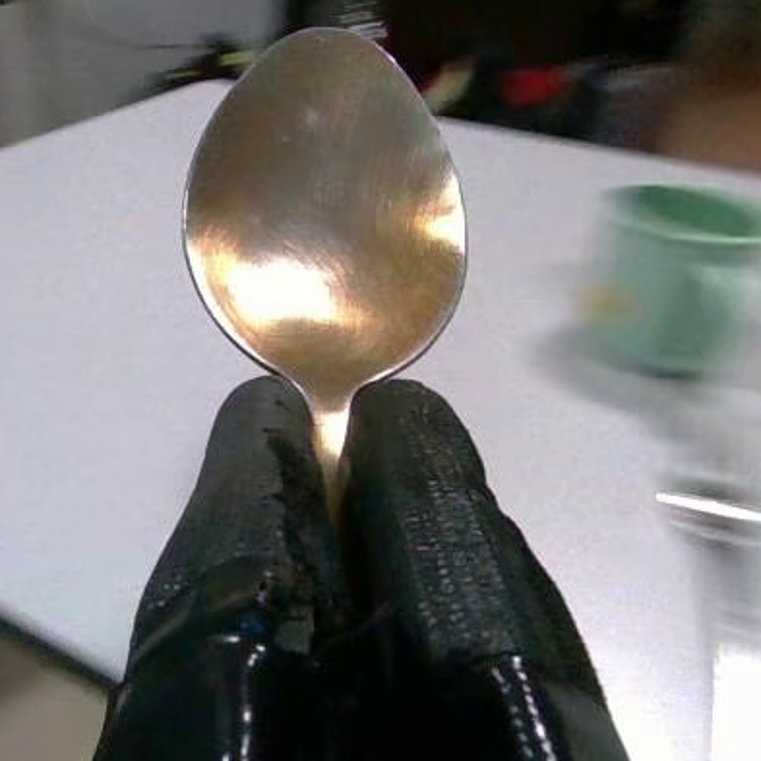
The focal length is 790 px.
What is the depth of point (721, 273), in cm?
35.4
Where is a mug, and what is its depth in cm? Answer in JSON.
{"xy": [678, 281], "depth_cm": 36.0}
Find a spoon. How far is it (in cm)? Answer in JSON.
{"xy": [326, 213], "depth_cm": 11.9}
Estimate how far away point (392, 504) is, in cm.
6.9
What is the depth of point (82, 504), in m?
0.320
